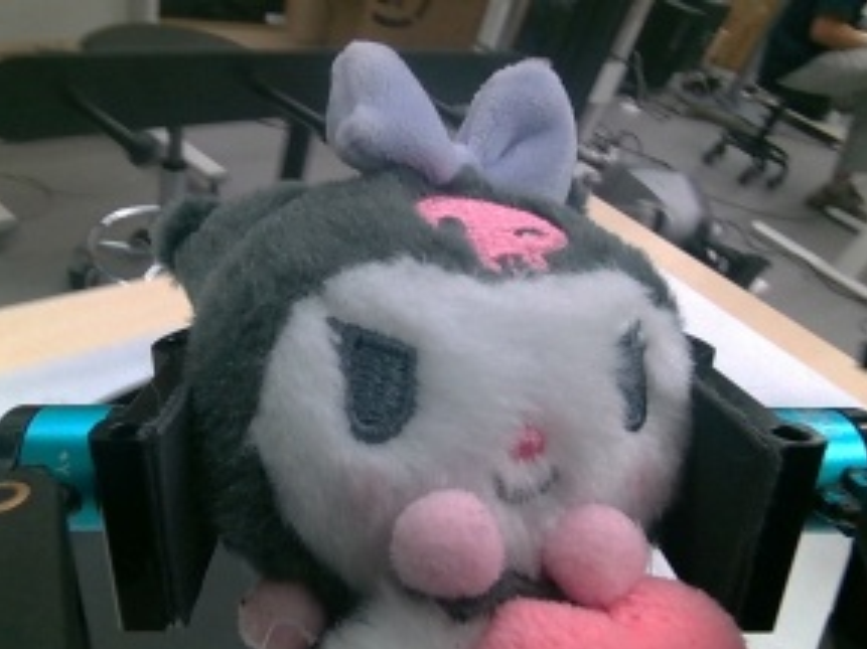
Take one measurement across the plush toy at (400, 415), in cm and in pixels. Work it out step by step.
Actual span ≈ 6.3 cm
Edges: (204, 457), (688, 354)
Apparent span = √((688 - 204)² + (457 - 354)²) = 495 px
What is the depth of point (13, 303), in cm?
130.8
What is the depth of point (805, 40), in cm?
288.0
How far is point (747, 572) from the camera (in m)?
0.075
